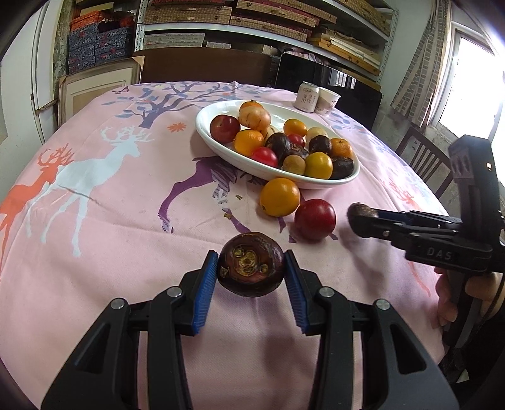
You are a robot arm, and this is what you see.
If a depth image from this camera shows near things brighter, would the smooth orange-yellow round fruit at (x=279, y=197) appear darker than the white paper cup?
(A) yes (B) no
(B)
If a robot cleared objects in order of distance from the camera, farthest first, would the smooth orange-yellow round fruit at (x=279, y=197) be cleared before the white paper cup?
(A) no (B) yes
(A)
Pulling a blind down over this picture from the top, which disappears first: the smooth orange-yellow round fruit at (x=279, y=197) or the white paper cup?
(A) the white paper cup (B) the smooth orange-yellow round fruit
(A)
